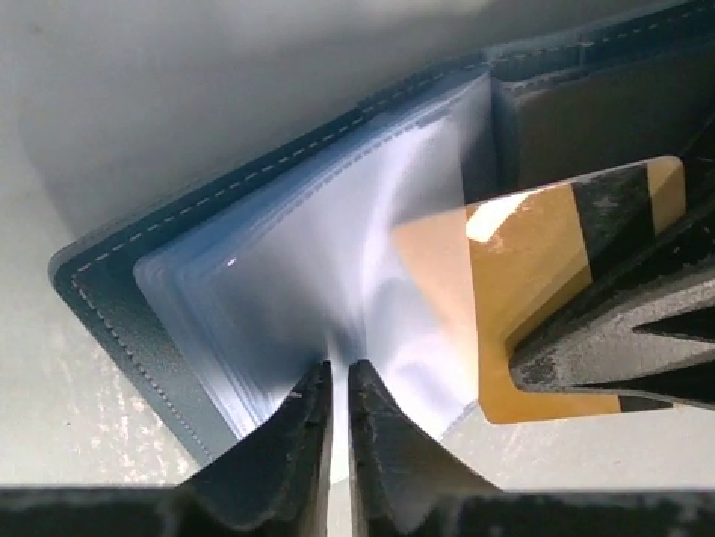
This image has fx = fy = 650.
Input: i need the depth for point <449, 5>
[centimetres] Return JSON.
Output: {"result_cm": 11.4}
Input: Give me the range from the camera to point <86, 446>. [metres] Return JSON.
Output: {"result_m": 0.144}
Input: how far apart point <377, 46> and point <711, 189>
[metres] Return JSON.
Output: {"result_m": 0.064}
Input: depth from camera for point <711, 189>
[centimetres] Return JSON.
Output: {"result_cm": 11.7}
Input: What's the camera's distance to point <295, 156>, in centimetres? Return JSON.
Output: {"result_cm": 11.7}
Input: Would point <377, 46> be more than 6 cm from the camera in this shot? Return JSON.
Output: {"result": true}
